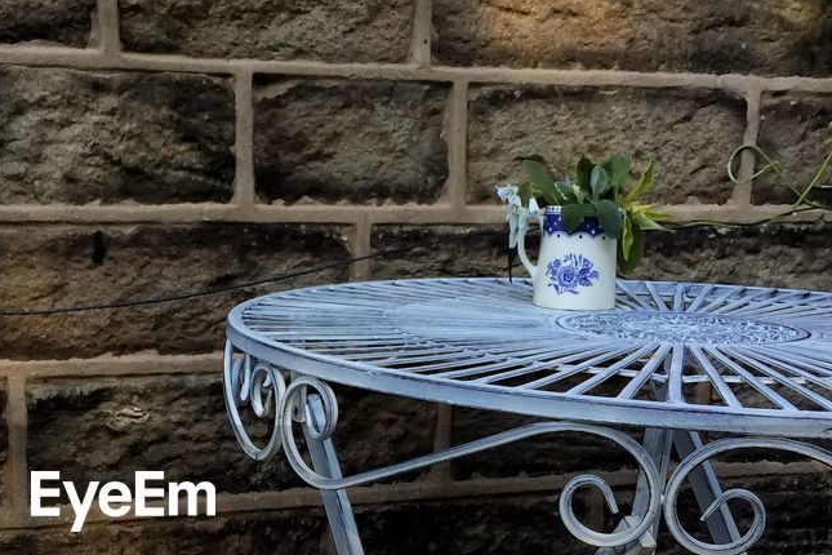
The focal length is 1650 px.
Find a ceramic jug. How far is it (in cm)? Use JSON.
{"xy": [573, 266], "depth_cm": 140.8}
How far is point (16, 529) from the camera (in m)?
1.565
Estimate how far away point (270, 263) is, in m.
1.594
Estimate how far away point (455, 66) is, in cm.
160.2
